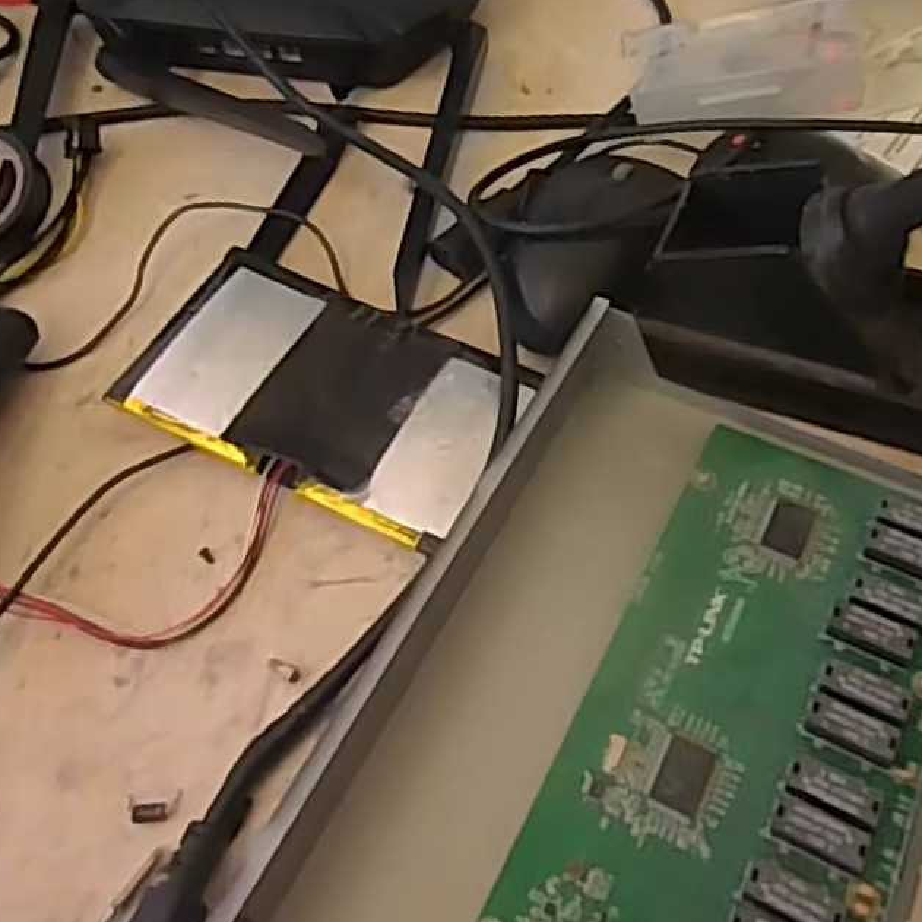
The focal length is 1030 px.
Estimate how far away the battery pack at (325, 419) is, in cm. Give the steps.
Opposite edges: (170, 319), (483, 469)
Physical size ≈ 13.0 cm
Size in pixels = √((483 − 170)² + (469 − 319)²) = 347 px
Depth = focal length × physical size ÷ size in pixels = 1030 × 13.0 ÷ 347 = 38.6 cm
